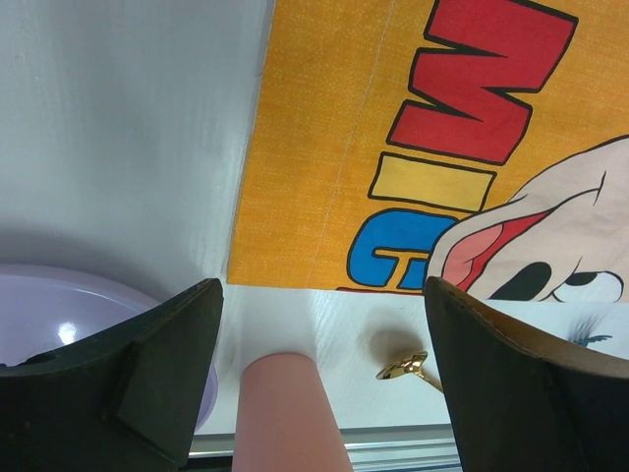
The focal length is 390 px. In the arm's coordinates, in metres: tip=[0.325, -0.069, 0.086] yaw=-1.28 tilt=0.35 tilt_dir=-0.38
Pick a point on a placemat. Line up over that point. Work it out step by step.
Placemat: pixel (334, 147)
Spot straight below the gripper: (294, 201)
Gap right in the image ≈ 0.022 m
Gap up in the image ≈ 0.028 m
Image right, in the arm's axes = (cos(yaw), sin(yaw)) = (cos(-1.28), sin(-1.28)) = (0.287, -0.958)
Image up, in the arm's axes = (-sin(yaw), cos(yaw)) = (0.958, 0.287)
Move = gap right × image right + gap up × image up = 0.022 × (0.287, -0.958) + 0.028 × (0.958, 0.287) = (0.033, -0.013) m
Target = tip + move = (0.325, -0.069) + (0.033, -0.013) = (0.358, -0.082) m
Length of the move = √(0.033² + (-0.013)²) = 0.035 m
Lined up to begin with (within 0.02 m)? 0.035 ≥ 0.02, so no
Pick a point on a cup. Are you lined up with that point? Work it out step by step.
Cup: pixel (285, 413)
Spot straight below the gripper: (294, 201)
Gap right in the image ≈ -0.018 m
Gap up in the image ≈ -0.124 m
Image right, in the arm's axes = (cos(yaw), sin(yaw)) = (cos(-1.28), sin(-1.28)) = (0.287, -0.958)
Image up, in the arm's axes = (-sin(yaw), cos(yaw)) = (0.958, 0.287)
Move = gap right × image right + gap up × image up = -0.018 × (0.287, -0.958) + (-0.124) × (0.958, 0.287) = (-0.124, -0.018) m
Target = tip + move = (0.325, -0.069) + (-0.124, -0.018) = (0.201, -0.087) m
Length of the move = √((-0.124)² + (-0.018)²) = 0.125 m
Lined up (within 0.02 m)? 0.125 ≥ 0.02, so no
